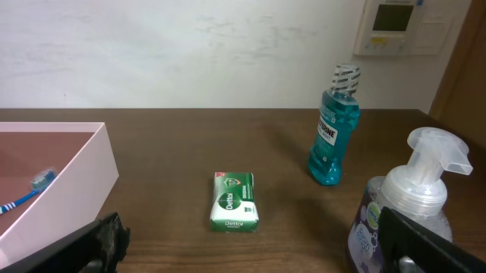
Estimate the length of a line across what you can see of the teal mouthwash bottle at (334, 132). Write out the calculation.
Actual size ≈ 17.5 cm
Edges: (324, 184), (349, 65)
Size in the image = √((349 − 324)² + (184 − 65)²) = 122 px
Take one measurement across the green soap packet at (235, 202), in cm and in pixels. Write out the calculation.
Actual size ≈ 5.0 cm
Edges: (213, 202), (254, 202)
Size in the image = 254 − 213 = 41 px
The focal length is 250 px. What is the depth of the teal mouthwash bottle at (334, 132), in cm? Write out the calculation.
Distance = focal length × actual size / size in the image = 250 × 17.5 / 122 = 35.9 cm
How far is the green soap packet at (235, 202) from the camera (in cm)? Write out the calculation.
Distance = focal length × actual size / size in the image = 250 × 5.0 / 41 = 30.5 cm
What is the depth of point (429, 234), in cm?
6.8
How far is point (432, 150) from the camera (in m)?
0.180
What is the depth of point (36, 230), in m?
0.191
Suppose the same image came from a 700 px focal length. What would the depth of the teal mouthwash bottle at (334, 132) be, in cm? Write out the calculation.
Distance = focal length × actual size / size in the image = 700 × 17.5 / 122 = 100.4 cm
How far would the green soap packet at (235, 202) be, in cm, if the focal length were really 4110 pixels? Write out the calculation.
Distance = focal length × actual size / size in the image = 4110 × 5.0 / 41 = 501.2 cm
